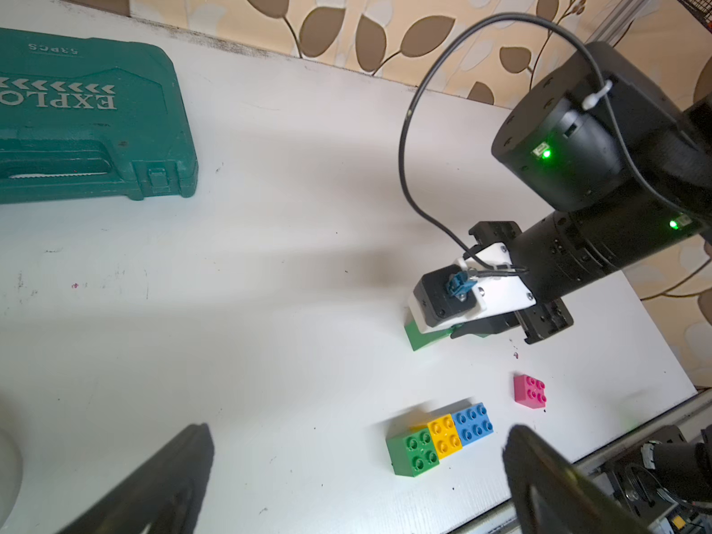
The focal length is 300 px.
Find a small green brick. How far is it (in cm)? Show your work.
Position in the image: (412, 453)
Edges: (391, 461), (434, 447)
Size in the image = sqrt((434 - 391)^2 + (461 - 447)^2) = 45 px
Real size ≈ 4.5 cm
Distance from the camera = focal length * real size / size in the image = 300 * 4.5 / 45 = 30.0 cm
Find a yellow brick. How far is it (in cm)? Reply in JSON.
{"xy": [442, 426], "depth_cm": 30.3}
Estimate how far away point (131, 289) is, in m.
0.293
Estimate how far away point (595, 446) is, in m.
0.407
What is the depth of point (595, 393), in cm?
45.1
